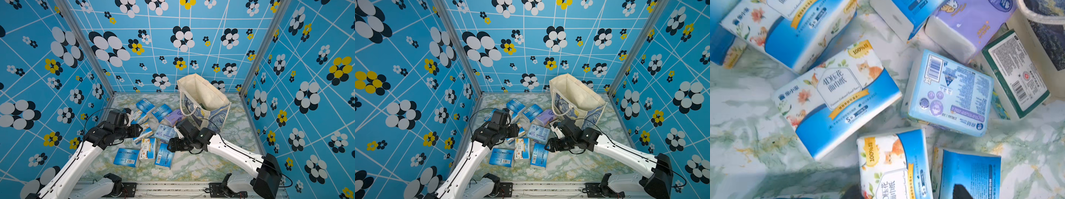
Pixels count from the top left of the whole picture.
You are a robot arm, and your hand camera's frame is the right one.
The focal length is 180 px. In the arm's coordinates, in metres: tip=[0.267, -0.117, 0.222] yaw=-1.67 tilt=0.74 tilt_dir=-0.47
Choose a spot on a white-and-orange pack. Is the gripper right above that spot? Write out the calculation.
White-and-orange pack: at (896, 170)
Where the gripper would land: (867, 159)
Offset right in the image ≈ 0.038 m
Offset up in the image ≈ -0.013 m
Image right, in the arm's axes = (cos(yaw), sin(yaw)) = (cos(-1.67), sin(-1.67)) = (-0.099, -0.995)
Image up, in the arm's axes = (-sin(yaw), cos(yaw)) = (0.995, -0.099)
Move = offset right · image right + offset up · image up = 0.038 · (-0.099, -0.995) + (-0.013) · (0.995, -0.099) = (-0.017, -0.037) m
Target = tip + move = (0.267, -0.117) + (-0.017, -0.037) = (0.250, -0.154) m
Distance to move = √((-0.017)² + (-0.037)²) = 0.041 m
Lined up (within 0.02 m)? 0.041 ≥ 0.02, so no
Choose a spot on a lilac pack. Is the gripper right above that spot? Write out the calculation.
Lilac pack: at (968, 12)
Where the gripper would land: (867, 159)
Offset right in the image ≈ 0.157 m
Offset up in the image ≈ 0.215 m
Image right, in the arm's axes = (cos(yaw), sin(yaw)) = (cos(-1.67), sin(-1.67)) = (-0.099, -0.995)
Image up, in the arm's axes = (-sin(yaw), cos(yaw)) = (0.995, -0.099)
Move = offset right · image right + offset up · image up = 0.157 · (-0.099, -0.995) + 0.215 · (0.995, -0.099) = (0.198, -0.177) m
Target = tip + move = (0.267, -0.117) + (0.198, -0.177) = (0.465, -0.294) m
Distance to move = √(0.198² + (-0.177)²) = 0.266 m
Lined up (within 0.02 m)? 0.266 ≥ 0.02, so no
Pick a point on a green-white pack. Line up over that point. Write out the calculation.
Green-white pack: at (1020, 75)
Where the gripper would land: (867, 159)
Offset right in the image ≈ 0.272 m
Offset up in the image ≈ 0.128 m
Image right, in the arm's axes = (cos(yaw), sin(yaw)) = (cos(-1.67), sin(-1.67)) = (-0.099, -0.995)
Image up, in the arm's axes = (-sin(yaw), cos(yaw)) = (0.995, -0.099)
Move = offset right · image right + offset up · image up = 0.272 · (-0.099, -0.995) + 0.128 · (0.995, -0.099) = (0.100, -0.283) m
Target = tip + move = (0.267, -0.117) + (0.100, -0.283) = (0.367, -0.400) m
Distance to move = √(0.100² + (-0.283)²) = 0.300 m
Lined up before moving (within 0.02 m)? 0.300 ≥ 0.02, so no
